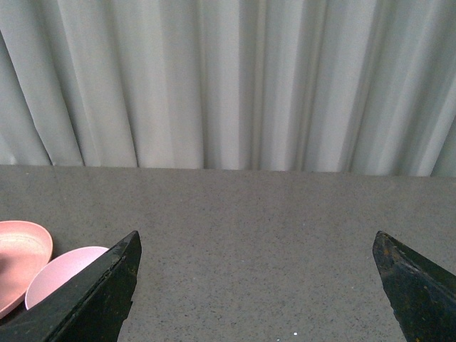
[request] With 300mm more along my pointing direction, would I still be short of the plate near [65, 266]? True or false?
[reply] False
[request] Camera view: the plate near [65, 266] left or right of the gripper?
[reply] Left
[request] you need to point at the plate near [65, 266] - up or down in your camera picture?
[reply] Down
